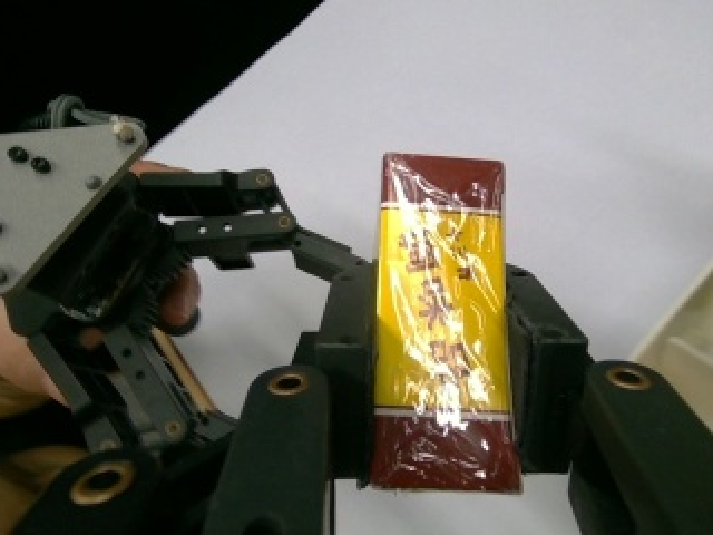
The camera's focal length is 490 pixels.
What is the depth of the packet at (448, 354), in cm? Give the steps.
True size ≈ 6.6 cm
Edge pixels: (445, 488), (454, 158)
Size in pixels = √((454 − 445)² + (488 − 158)²) = 330 px
Distance from the camera = focal length × true size ÷ size in pixels = 490 × 6.6 ÷ 330 = 9.8 cm
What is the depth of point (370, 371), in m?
0.08
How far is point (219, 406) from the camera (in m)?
0.34
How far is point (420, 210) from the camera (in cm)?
10.0
